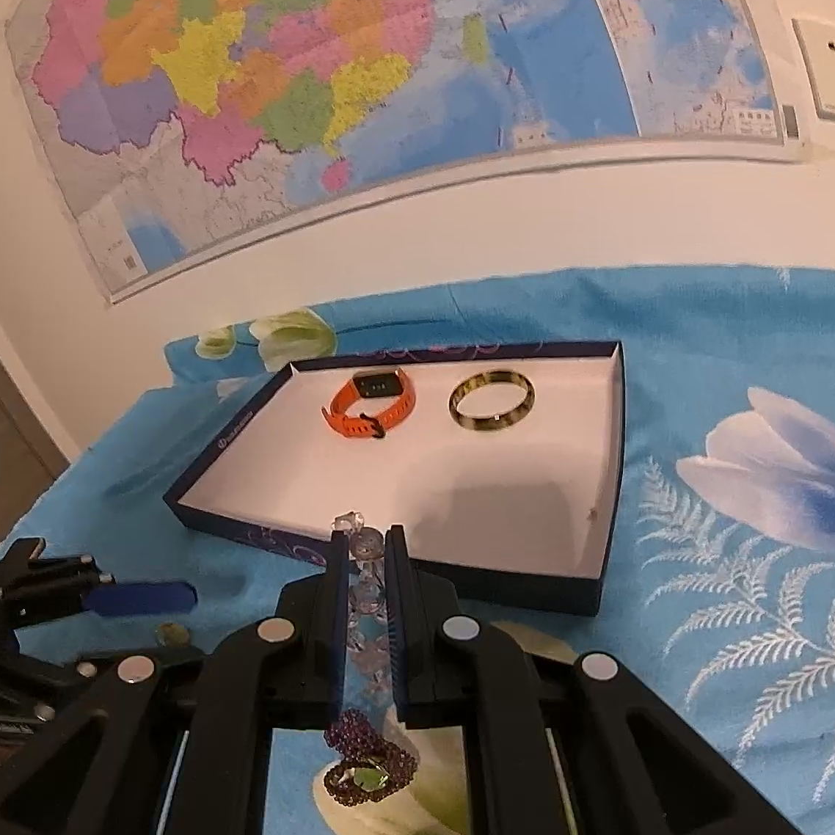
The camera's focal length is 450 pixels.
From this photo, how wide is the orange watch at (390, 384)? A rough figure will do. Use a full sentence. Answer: A gripper closing on the orange watch at (390, 384) needs an opening of about 69 millimetres.
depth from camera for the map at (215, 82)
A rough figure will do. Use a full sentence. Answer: Along the camera's viewing axis, the map at (215, 82) is 348 millimetres out.
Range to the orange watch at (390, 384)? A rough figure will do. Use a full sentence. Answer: The z-distance from the camera to the orange watch at (390, 384) is 356 millimetres.
